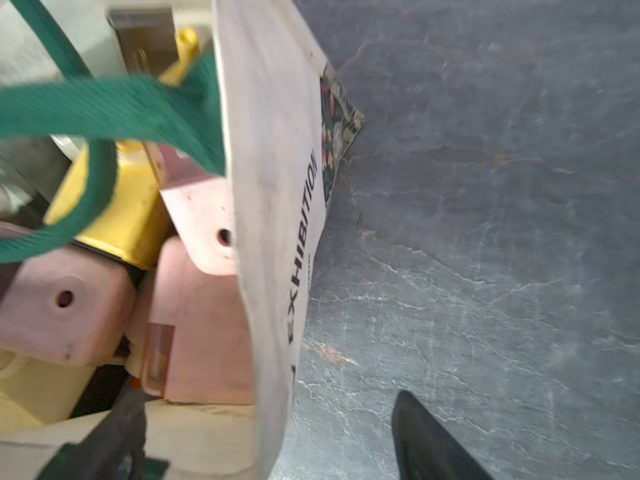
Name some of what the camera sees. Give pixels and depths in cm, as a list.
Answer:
- topmost pencil sharpeners (57,305): 14.0 cm

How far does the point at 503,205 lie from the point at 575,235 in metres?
0.05

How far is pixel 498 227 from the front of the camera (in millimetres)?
287

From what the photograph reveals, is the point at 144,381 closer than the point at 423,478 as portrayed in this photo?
No

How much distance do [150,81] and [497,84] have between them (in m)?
0.31

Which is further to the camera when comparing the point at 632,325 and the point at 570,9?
the point at 570,9

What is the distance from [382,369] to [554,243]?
15.6 centimetres

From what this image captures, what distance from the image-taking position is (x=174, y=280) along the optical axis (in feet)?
0.51

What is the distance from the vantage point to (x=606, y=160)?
0.29m

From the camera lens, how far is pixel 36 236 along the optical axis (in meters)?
0.12

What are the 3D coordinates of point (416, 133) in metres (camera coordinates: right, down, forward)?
(0.082, -0.089, 0.308)

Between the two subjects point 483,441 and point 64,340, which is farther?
point 483,441

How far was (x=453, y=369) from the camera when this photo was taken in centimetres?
27.1

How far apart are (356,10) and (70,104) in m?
0.33

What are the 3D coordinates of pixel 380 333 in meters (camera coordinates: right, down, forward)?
(0.046, 0.069, 0.281)

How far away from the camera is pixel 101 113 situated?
0.287 feet

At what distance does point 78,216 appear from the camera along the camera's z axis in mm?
124

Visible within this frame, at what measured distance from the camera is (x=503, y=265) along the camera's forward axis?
0.923ft
